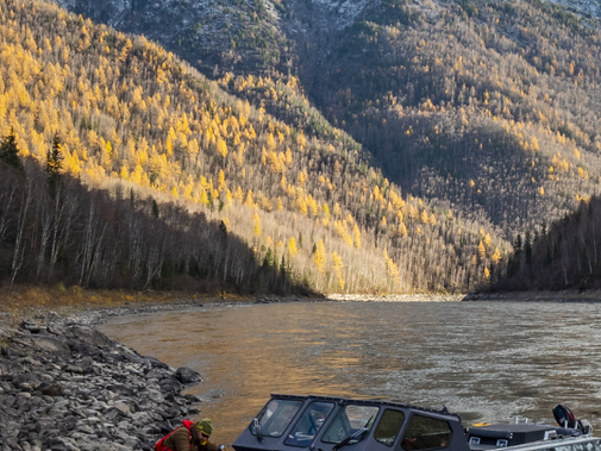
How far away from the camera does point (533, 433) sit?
17.6 meters

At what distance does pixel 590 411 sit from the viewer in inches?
978

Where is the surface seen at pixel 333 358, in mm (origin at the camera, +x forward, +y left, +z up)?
(42687, -2162, -7825)

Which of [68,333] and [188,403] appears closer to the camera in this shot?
[188,403]

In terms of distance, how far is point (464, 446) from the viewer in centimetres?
1591

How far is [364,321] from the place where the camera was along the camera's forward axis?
260 feet

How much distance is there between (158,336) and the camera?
58.2m

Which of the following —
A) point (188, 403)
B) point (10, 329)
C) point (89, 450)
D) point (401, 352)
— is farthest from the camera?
point (401, 352)

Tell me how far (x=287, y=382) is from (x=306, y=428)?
1771cm

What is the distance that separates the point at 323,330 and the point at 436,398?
3801 centimetres

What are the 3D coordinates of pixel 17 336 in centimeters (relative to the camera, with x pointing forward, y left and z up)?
(3313, 1197, -470)

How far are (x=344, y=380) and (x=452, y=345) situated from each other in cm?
1855

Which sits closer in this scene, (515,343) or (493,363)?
(493,363)

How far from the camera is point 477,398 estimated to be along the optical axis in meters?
28.6

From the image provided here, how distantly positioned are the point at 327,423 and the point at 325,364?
2468 centimetres

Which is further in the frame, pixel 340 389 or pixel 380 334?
pixel 380 334

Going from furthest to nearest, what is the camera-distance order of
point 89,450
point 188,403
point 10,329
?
point 10,329
point 188,403
point 89,450

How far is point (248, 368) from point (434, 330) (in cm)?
3103

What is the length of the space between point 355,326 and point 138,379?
4145 cm

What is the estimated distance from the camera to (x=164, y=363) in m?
39.4

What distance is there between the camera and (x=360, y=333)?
61864 mm

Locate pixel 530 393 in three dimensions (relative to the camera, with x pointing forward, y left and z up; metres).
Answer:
(29.02, -9.62, -6.98)

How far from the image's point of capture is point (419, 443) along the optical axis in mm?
15403
